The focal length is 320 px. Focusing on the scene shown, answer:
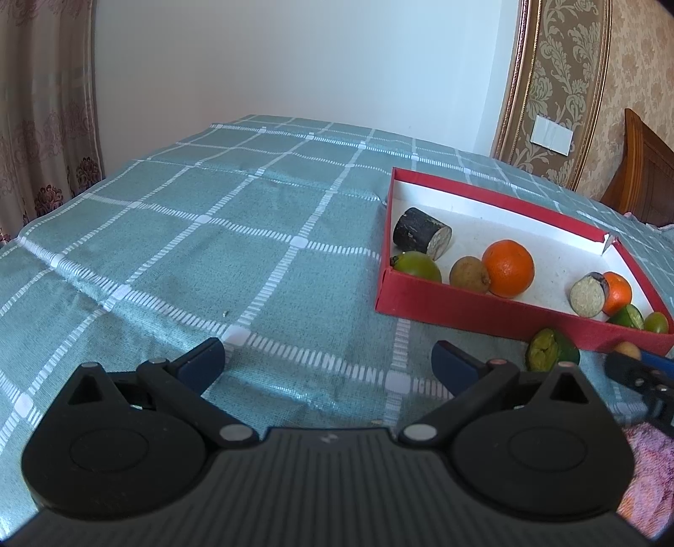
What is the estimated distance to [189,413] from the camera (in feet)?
0.216

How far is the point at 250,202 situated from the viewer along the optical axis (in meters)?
0.286

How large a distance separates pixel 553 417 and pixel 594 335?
0.540 ft

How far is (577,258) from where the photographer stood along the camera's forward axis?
0.908ft

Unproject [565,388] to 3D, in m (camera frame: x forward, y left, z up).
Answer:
(0.073, -0.075, -0.039)

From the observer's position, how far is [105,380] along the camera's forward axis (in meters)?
0.072

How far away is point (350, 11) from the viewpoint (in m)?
0.604

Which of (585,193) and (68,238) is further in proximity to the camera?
(585,193)

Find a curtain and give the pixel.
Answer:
(38, 126)

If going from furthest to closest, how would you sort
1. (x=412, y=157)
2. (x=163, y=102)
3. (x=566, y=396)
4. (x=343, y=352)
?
(x=163, y=102), (x=412, y=157), (x=343, y=352), (x=566, y=396)

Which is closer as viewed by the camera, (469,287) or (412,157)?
(469,287)

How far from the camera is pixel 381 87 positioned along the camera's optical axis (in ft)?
2.395

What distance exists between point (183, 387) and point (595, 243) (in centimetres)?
44.1

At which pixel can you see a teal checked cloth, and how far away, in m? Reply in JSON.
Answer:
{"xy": [188, 236], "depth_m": 0.230}

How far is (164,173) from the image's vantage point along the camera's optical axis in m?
0.327

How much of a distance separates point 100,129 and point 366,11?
0.847 meters

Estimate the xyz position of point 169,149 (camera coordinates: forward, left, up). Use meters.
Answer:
(0.402, 0.237, 0.176)

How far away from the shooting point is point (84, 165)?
0.737m

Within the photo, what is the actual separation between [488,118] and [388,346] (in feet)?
2.794

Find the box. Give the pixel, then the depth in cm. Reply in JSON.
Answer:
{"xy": [485, 314], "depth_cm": 16.6}
